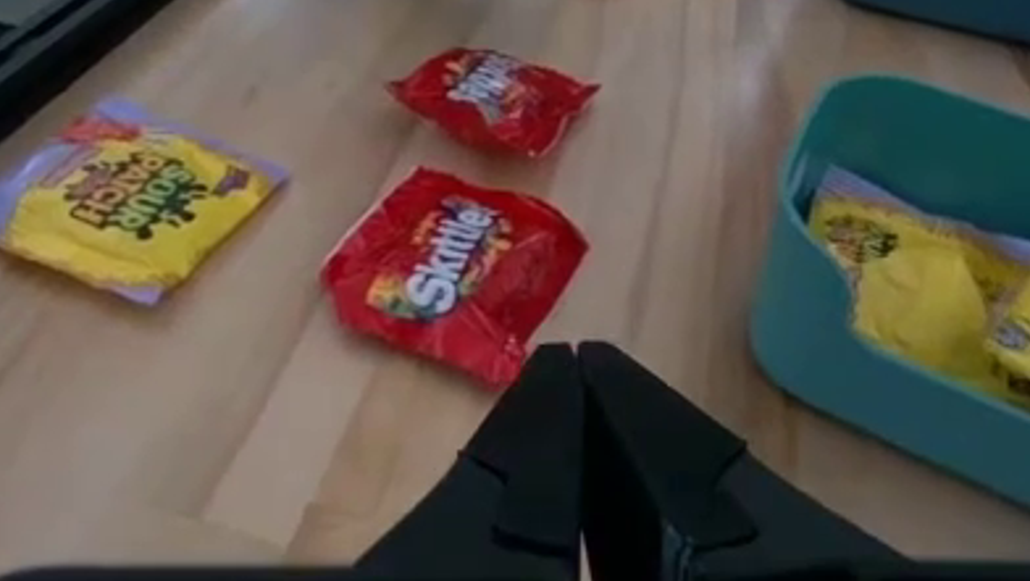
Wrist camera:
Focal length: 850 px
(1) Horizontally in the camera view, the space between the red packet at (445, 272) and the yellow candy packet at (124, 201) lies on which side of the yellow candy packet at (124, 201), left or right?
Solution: right
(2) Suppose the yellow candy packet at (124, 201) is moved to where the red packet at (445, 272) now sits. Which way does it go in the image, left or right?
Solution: right
